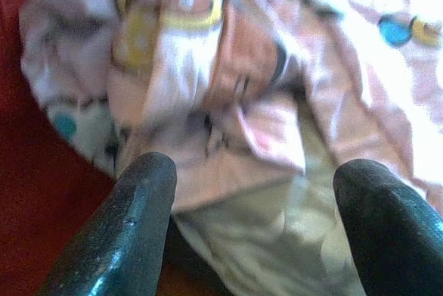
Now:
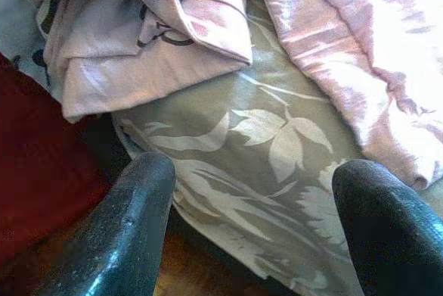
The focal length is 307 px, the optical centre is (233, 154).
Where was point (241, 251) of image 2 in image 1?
out of view
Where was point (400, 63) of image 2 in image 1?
[437, 173]
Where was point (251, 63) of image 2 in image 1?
[304, 171]
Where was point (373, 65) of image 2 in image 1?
[413, 175]
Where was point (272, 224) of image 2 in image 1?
out of view
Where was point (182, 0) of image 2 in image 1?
[247, 119]
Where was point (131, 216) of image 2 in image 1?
on the gripper
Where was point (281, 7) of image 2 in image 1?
[329, 120]
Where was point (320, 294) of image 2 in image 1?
out of view
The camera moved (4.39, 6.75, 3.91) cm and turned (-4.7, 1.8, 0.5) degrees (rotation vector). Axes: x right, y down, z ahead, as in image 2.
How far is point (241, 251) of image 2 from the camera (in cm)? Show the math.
Same point in image 1: out of view, so can't triangulate
Depth by eye ≈ 39.6 cm
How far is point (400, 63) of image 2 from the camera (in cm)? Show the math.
Same point in image 1: (437, 173)
Lens distortion: small
Without the rotation = (437, 173) rotated by (4.7, -1.8, -0.5) degrees = (423, 146)
Disparity in y = 146 - 63 = 83 px
Pixels from centre = 146 - 154 = -8 px
Depth = (focal length · move down - pixels from centre · move ahead) / disparity = (307 · 6.75 - (-8) · 3.91) / 83 = (2072.25 - (-31.28)) / 83 = 2103.53 / 83 = 25.3 cm
